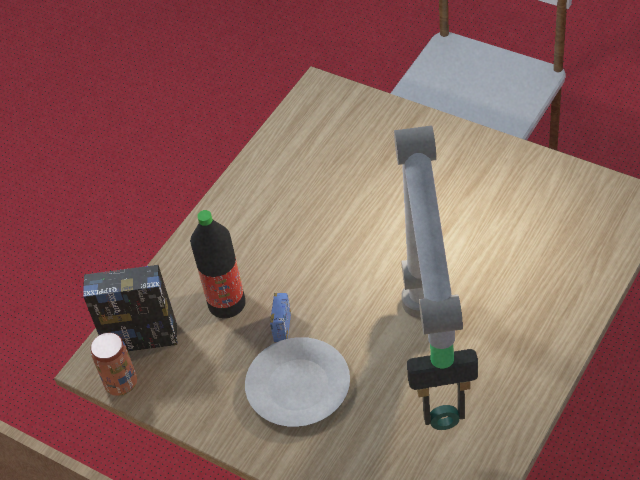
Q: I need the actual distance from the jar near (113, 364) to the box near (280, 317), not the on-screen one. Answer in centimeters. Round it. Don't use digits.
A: thirty-eight centimetres
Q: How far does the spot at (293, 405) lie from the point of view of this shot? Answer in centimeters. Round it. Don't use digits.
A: two hundred seventy-six centimetres
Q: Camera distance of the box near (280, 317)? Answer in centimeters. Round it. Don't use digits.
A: two hundred eighty-two centimetres
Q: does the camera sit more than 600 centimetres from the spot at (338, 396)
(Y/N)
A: N
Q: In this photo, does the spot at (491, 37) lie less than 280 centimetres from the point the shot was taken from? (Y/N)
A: N
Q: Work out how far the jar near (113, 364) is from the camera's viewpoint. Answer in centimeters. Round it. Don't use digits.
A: two hundred seventy-three centimetres
